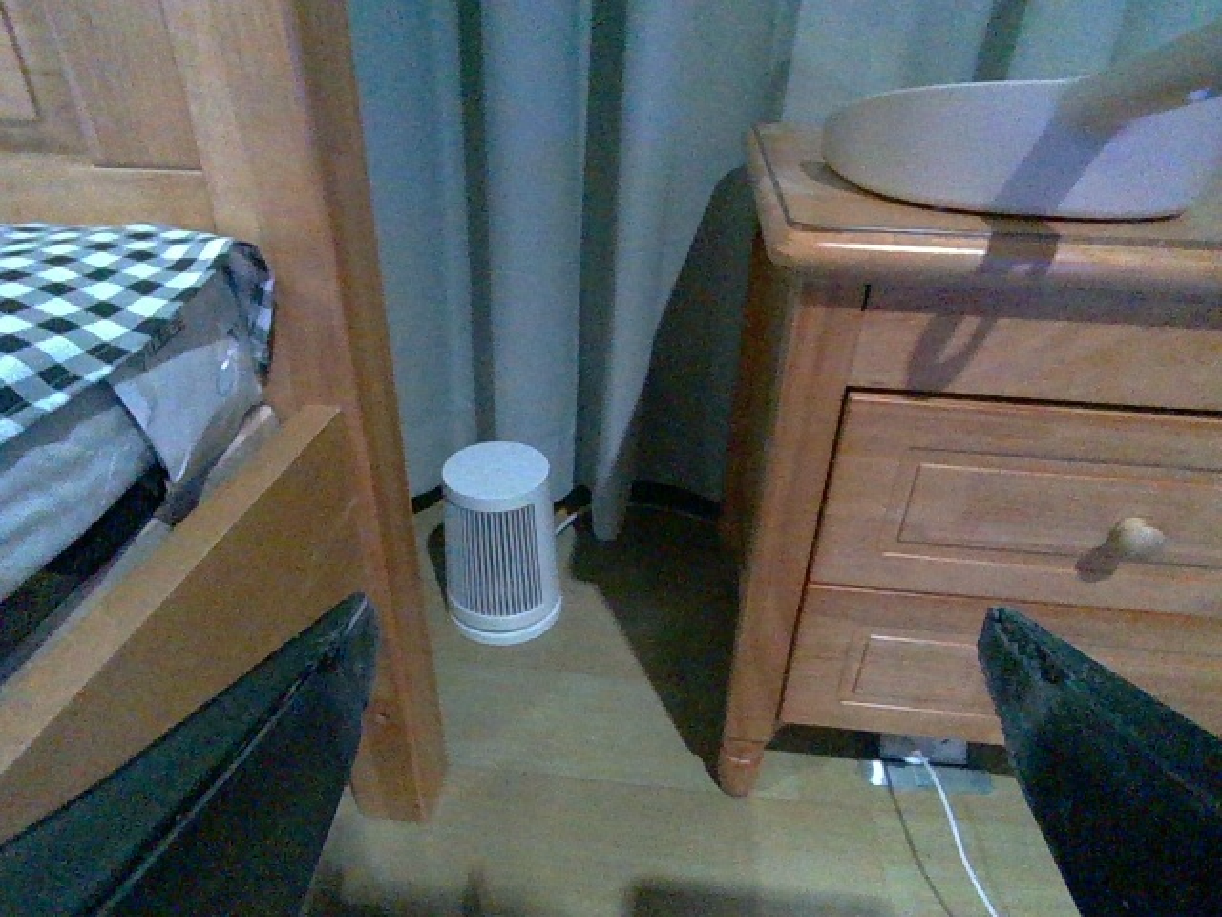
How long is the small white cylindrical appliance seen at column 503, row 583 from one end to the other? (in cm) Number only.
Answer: 22.5
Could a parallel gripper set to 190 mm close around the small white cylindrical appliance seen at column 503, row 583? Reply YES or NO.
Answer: YES
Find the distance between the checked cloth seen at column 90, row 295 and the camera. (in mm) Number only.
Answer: 313
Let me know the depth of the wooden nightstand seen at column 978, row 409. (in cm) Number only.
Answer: 43.4
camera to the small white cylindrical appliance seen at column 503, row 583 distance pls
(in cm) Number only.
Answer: 81.3
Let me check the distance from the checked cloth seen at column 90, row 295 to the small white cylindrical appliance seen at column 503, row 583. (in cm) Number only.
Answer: 54.5
